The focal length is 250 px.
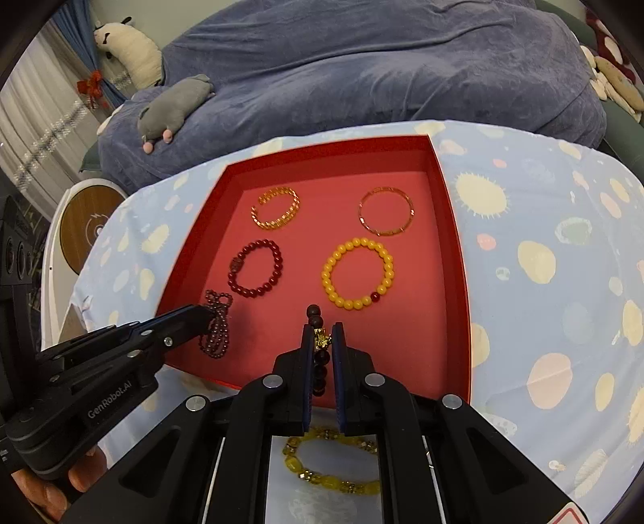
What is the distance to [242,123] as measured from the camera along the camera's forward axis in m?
0.699

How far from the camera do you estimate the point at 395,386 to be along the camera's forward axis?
0.072 meters

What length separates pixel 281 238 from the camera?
0.253m

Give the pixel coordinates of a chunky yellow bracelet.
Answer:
(330,464)

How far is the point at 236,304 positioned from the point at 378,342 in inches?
5.30

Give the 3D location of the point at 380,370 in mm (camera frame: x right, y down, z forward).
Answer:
(40, 70, 165)

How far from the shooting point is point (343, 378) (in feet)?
0.264

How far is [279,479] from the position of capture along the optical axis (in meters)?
0.139

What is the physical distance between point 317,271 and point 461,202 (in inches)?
6.24

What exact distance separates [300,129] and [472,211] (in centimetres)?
65.6

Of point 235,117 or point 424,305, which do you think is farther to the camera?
point 235,117

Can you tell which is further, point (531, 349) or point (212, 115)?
point (212, 115)

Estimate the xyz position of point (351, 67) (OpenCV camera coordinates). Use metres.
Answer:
(0.091, -0.668, 0.617)

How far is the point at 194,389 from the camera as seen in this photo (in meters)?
0.191

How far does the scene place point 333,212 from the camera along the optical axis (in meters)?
0.251

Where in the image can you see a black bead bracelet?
(315, 312)

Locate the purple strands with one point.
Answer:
[217, 343]

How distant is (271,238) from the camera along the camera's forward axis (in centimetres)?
25.7

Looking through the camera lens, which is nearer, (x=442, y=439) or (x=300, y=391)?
(x=442, y=439)

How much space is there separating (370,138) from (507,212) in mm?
161
